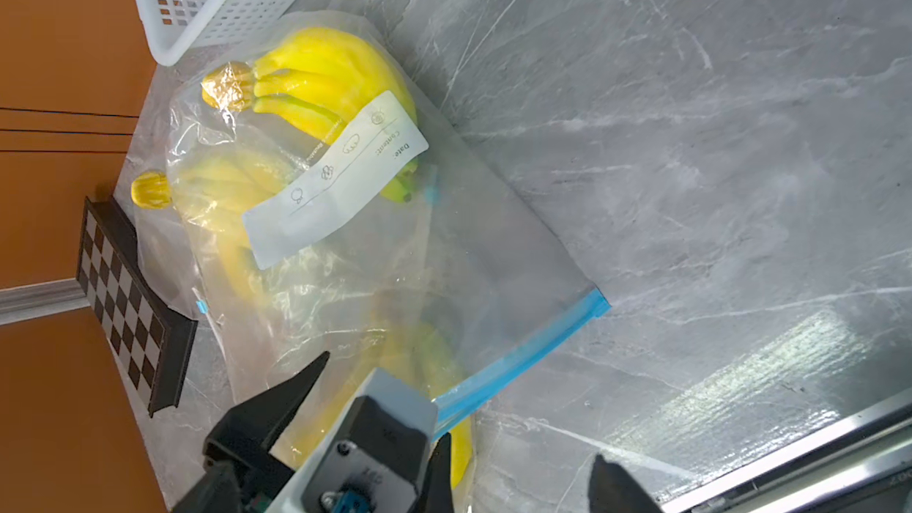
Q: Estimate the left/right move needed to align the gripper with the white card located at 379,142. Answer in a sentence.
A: The side offset from the fingertips to the white card located at 379,142 works out to 2.7cm to the left.
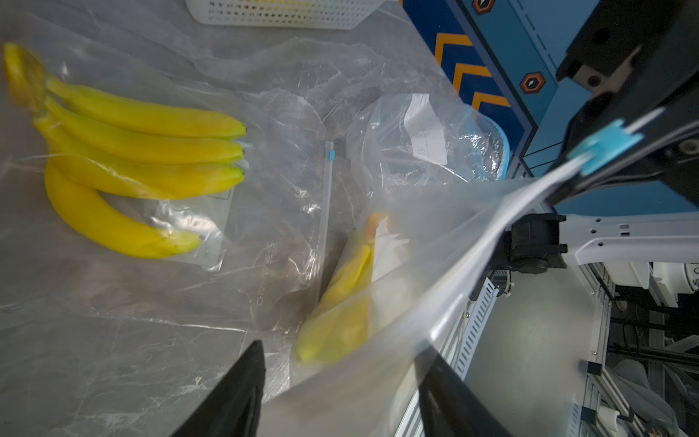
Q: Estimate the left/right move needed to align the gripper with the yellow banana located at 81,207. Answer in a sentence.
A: The side offset from the fingertips to the yellow banana located at 81,207 works out to 24.1cm to the left.
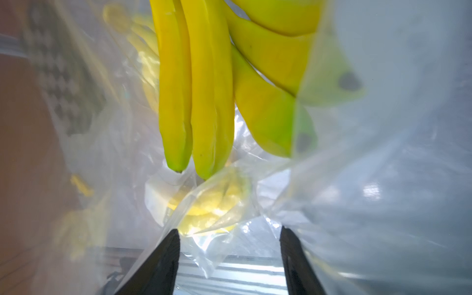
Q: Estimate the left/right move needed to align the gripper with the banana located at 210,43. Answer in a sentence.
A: The side offset from the fingertips to the banana located at 210,43 works out to 1.6cm to the left.
